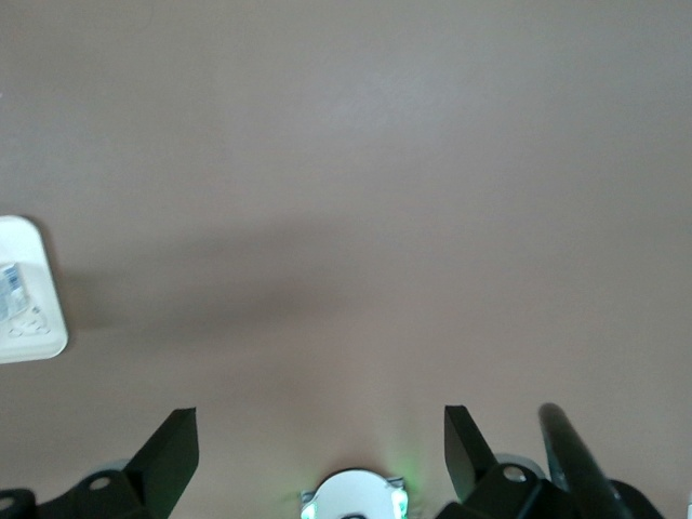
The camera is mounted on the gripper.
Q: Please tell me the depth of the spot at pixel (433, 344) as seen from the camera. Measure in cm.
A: 67.6 cm.
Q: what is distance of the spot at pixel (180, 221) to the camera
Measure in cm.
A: 60.8 cm.
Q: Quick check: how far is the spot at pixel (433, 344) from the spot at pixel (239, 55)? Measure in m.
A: 0.512 m.
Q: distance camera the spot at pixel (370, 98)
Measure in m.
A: 0.580 m.
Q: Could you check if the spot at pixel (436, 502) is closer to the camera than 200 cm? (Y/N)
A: Y.
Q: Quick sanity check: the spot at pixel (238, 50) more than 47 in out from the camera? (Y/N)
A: N.
